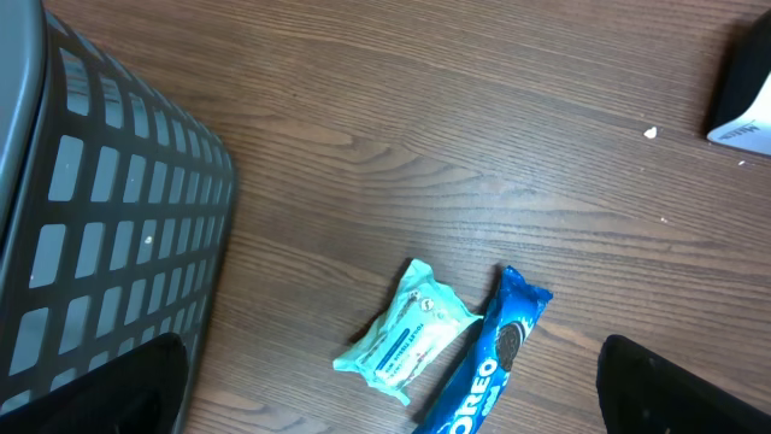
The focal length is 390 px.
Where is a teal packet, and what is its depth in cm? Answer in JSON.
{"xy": [427, 317], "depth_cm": 35.7}
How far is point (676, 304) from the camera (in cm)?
38.2
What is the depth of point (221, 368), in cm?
40.0
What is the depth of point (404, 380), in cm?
35.1
